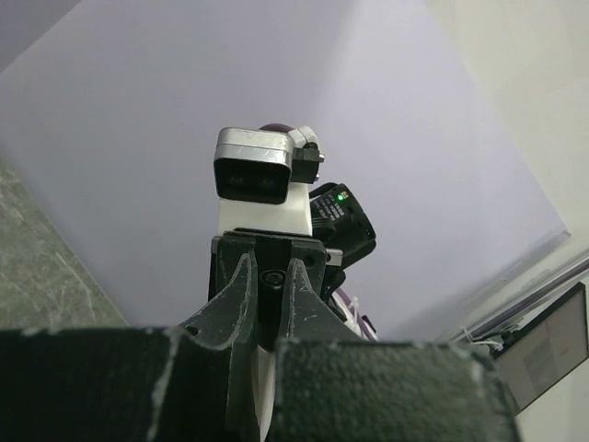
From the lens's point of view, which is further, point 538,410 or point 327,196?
point 538,410

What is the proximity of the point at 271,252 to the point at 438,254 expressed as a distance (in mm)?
639

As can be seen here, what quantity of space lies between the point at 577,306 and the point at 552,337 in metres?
0.07

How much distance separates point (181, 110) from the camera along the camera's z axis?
72.7 cm

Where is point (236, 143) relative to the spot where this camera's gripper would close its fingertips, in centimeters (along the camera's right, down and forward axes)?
(-2.3, -5.8, 3.3)

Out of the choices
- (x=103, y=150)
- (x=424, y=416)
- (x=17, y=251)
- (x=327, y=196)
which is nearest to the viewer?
(x=424, y=416)

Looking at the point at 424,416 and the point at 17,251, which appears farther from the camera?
the point at 17,251

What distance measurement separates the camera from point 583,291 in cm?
53.1

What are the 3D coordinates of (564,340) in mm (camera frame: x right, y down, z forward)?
(463, 199, 608)

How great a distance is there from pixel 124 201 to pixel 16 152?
24.5 centimetres

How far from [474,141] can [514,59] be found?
172 millimetres

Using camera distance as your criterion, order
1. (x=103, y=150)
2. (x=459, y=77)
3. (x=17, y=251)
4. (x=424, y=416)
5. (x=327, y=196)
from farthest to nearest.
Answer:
(x=103, y=150) → (x=459, y=77) → (x=17, y=251) → (x=327, y=196) → (x=424, y=416)

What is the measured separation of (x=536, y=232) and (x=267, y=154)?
74.7cm

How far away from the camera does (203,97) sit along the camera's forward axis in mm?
720

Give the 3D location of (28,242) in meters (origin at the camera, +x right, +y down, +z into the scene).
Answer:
(-0.460, 0.034, 0.620)

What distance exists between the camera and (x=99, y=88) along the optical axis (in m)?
0.73

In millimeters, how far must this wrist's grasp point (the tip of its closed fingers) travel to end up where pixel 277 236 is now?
51

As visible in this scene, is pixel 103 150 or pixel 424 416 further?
pixel 103 150

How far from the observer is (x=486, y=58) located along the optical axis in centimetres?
69.2

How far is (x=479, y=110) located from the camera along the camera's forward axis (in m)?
0.70

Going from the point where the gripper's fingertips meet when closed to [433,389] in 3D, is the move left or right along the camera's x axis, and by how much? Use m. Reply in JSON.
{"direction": "right", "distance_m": 0.018}

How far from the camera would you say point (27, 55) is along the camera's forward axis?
0.74 m

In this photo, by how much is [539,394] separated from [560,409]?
0.12 m

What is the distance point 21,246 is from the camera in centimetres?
60.2

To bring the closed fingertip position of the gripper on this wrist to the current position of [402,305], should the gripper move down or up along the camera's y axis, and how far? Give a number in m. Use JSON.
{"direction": "down", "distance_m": 0.156}

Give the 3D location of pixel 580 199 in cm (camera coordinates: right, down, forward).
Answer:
(58.1, -4.9, 72.1)

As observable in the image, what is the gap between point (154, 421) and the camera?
31mm
